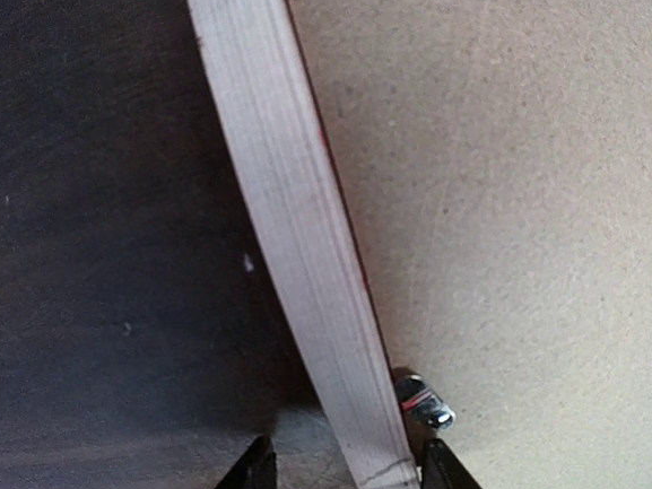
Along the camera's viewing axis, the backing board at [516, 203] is 3.1 inches out.
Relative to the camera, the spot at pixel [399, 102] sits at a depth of 2.9 inches.
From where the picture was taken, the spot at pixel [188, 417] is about 3.8 inches away.
